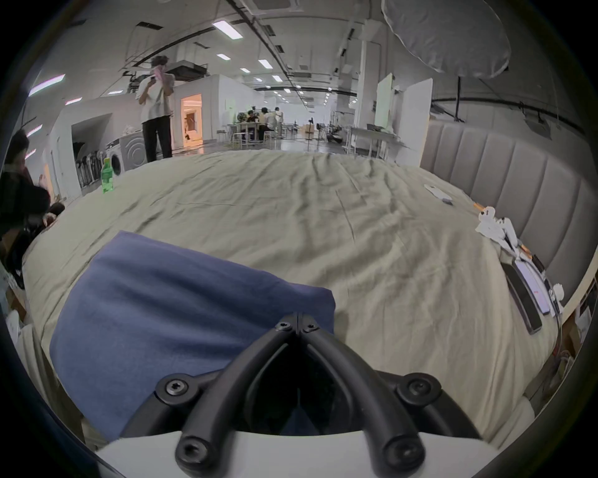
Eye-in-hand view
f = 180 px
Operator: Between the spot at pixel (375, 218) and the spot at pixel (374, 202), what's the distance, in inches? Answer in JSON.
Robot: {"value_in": 3.0}
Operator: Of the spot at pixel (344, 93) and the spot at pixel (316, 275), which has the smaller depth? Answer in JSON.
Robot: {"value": "spot at pixel (316, 275)"}
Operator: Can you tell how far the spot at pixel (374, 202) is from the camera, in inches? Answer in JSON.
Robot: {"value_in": 13.8}
